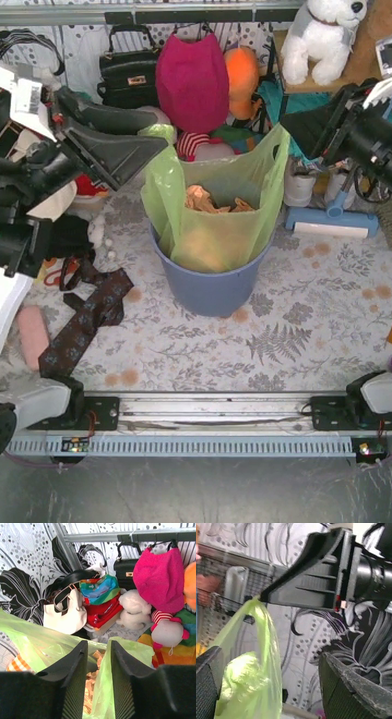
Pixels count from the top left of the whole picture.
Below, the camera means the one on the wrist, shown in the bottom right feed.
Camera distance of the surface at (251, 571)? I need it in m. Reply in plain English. The camera is separated from the surface at (251, 571) by 0.845 m.
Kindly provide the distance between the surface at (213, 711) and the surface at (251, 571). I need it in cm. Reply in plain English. The 3D distance between the surface at (213, 711) and the surface at (251, 571) comes to 75.6 cm.
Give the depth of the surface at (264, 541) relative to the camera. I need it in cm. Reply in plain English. The camera is separated from the surface at (264, 541) by 83.2 cm.
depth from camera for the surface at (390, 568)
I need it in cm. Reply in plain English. Seen from the camera, the surface at (390, 568) lies at a depth of 32.9 cm.
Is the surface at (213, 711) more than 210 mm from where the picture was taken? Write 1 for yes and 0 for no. 0
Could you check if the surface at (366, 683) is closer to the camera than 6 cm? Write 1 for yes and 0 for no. 0
